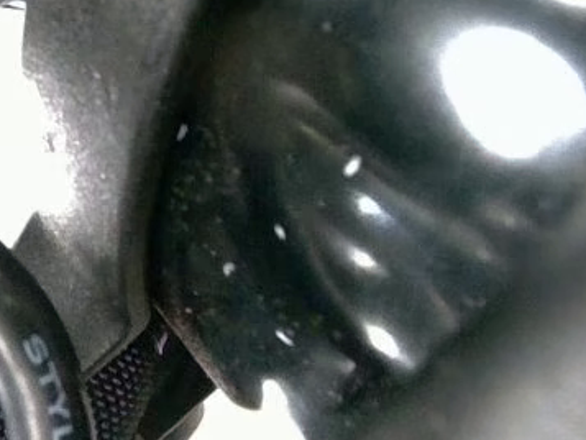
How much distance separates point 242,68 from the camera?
0.174 ft

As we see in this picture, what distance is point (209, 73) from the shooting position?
0.054 meters

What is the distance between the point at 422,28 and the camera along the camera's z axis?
44 mm

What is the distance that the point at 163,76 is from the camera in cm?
5.3

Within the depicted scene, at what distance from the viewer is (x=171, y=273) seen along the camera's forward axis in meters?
0.068

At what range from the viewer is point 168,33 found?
51 millimetres

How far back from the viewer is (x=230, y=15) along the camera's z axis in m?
0.051
